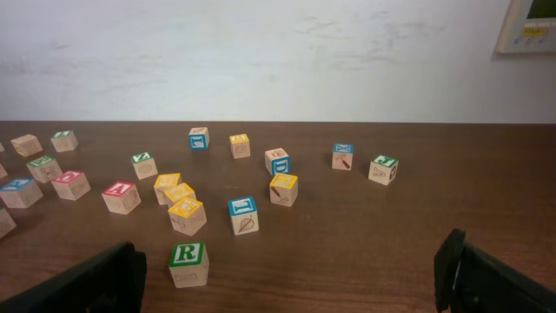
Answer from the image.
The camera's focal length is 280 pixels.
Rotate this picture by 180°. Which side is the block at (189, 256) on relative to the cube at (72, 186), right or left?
left
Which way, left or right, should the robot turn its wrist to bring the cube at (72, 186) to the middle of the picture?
left
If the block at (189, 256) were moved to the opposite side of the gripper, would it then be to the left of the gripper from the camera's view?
no
